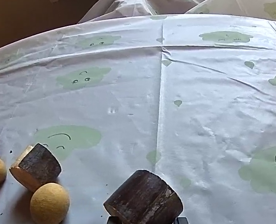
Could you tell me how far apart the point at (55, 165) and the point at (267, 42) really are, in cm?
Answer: 29.3
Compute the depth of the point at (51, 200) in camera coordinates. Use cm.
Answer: 13.1
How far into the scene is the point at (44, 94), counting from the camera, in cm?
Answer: 26.2
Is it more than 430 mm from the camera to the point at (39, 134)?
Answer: No.
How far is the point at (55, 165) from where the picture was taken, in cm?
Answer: 15.6
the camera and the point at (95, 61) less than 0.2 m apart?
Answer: No.
